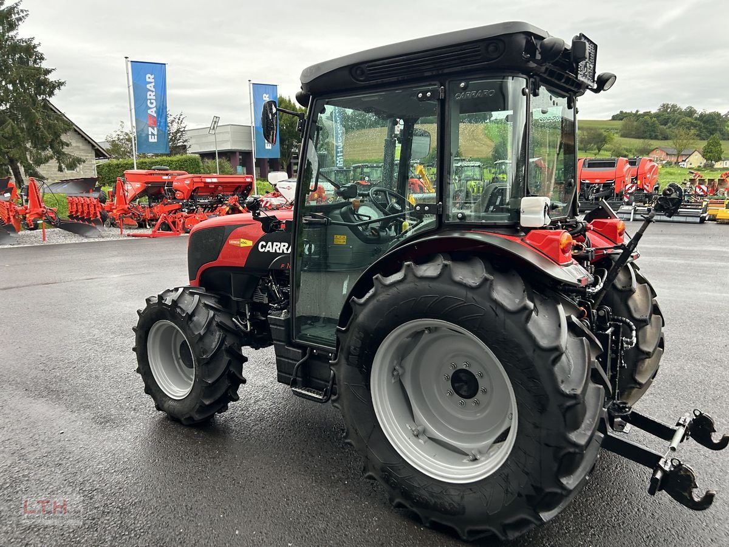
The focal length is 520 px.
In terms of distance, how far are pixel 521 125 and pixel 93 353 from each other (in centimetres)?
465

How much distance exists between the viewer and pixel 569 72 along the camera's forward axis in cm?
256

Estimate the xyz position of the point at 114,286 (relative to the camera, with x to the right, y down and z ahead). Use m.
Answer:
(-4.09, 0.21, 8.45)

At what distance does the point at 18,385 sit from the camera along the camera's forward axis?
4312 millimetres

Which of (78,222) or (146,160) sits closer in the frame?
(78,222)

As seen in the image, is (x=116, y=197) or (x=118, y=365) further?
(x=116, y=197)

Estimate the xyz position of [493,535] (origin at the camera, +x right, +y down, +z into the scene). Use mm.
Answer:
(559, 1132, 2236)

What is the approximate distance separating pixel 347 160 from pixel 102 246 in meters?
12.8

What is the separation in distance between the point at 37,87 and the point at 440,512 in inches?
1115

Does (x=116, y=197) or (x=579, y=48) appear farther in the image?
(x=116, y=197)

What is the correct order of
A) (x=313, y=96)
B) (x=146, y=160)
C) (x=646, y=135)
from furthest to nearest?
(x=646, y=135), (x=146, y=160), (x=313, y=96)

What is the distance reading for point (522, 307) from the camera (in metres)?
2.05

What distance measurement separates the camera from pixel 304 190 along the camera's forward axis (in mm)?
3078

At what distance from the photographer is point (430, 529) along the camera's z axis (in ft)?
7.99

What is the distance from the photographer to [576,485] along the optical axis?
2.00 m

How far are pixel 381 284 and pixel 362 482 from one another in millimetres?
1190

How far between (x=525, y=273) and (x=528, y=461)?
2.58ft

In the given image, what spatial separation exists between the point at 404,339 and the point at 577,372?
803 millimetres

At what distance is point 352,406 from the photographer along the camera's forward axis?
2.58 metres

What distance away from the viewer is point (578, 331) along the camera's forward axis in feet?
7.12

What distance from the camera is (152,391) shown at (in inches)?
145

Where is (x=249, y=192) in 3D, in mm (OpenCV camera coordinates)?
(-4053, -2834, 18188)

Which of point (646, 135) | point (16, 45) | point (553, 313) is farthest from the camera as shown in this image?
point (646, 135)
